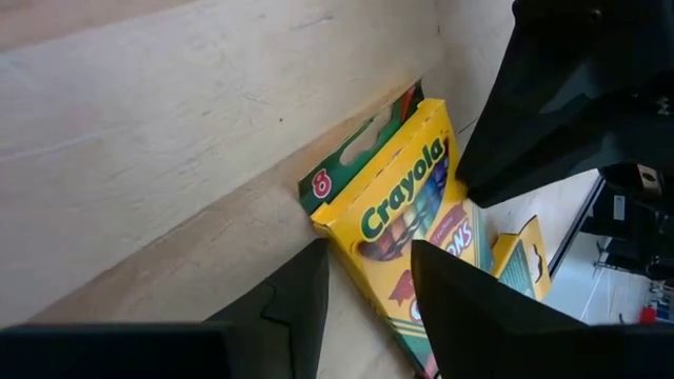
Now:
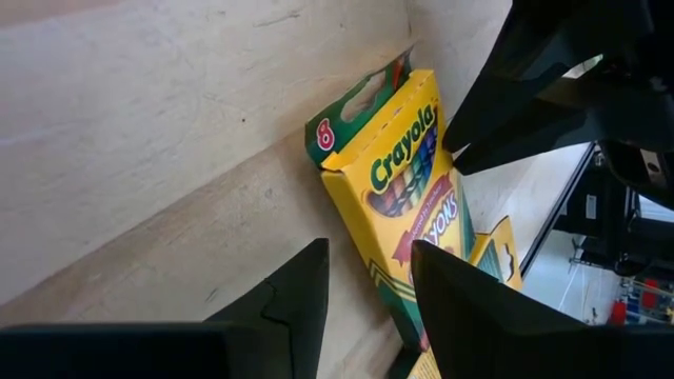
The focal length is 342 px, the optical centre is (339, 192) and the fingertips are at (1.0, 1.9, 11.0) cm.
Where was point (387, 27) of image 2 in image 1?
[416, 30]
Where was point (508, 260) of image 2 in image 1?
[536, 261]
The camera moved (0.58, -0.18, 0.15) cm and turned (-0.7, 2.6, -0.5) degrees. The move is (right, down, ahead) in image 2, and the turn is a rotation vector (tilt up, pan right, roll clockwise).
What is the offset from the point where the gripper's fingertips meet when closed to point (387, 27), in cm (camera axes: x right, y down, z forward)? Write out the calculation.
Match in image 1: (416, 30)
Lens distortion: small
Corrected for the turn = (416, 30) rotated by (0.7, -2.6, 0.5) degrees = (402, 27)
Shift in x = 402 - 387 = 15 px
Pixels from centre = 402 - 339 = 63 px
Depth = (focal length · move right - pixels from centre · move ahead) / shift = (342 · 0.58 - 63 · 0.15) / 15 = (198.36 - 9.45) / 15 = 188.91 / 15 = 12.6 cm
Right of the camera = (x - centre x) · depth / focal length = (387 - 339) · 12.6 / 342 = 1.8 cm
Down from the camera = (y - centre y) · depth / focal length = (27 - 192) · 12.6 / 342 = -6.1 cm
From the fingertips = (right, down, depth) - fingertips = (1.8, -6.1, 12.6) - (1.0, 1.9, 11.0) = (0.8, -8.0, 1.6) cm
If I closed now, would that point be between the fingertips? no
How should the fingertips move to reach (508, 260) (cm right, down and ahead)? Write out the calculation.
Match in image 1: (536, 261)
Lens distortion: small
Corrected for the turn = (536, 261) rotated by (0.7, -2.6, 0.5) degrees = (515, 257)
Shift in x = 515 - 508 = 7 px, too small to triangulate
Depth by eye ≈ 21.6 cm
Right of the camera = (x - centre x) · depth / focal length = (508 - 339) · 21.6 / 342 = 10.7 cm
Down from the camera = (y - centre y) · depth / focal length = (260 - 192) · 21.6 / 342 = 4.3 cm
From the fingertips = (right, down, depth) - fingertips = (10.7, 4.3, 21.6) - (1.0, 1.9, 11.0) = (9.7, 2.4, 10.6) cm
If I closed now, would that point be between the fingertips? no
